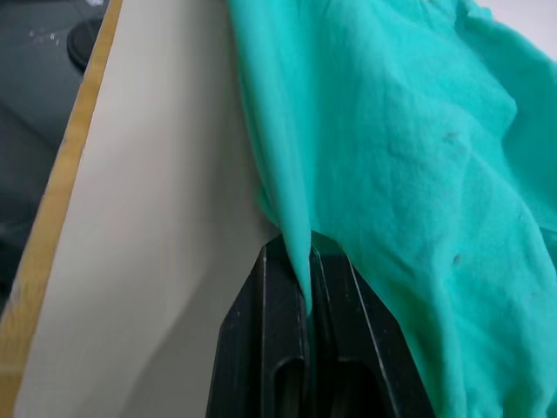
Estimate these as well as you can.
closer to camera (the surface at (482,335) vs the surface at (174,108)): The surface at (482,335).
closer to camera (the surface at (231,326) vs the surface at (475,325)): The surface at (231,326).
viewer distance to the surface at (116,367): 9cm.
estimated depth of the surface at (490,253): 9cm.
distance between the surface at (174,108) and the surface at (116,367): 10cm.
the surface at (475,325)–the surface at (231,326) distance: 6cm.
the surface at (128,327) camera range: 9cm.
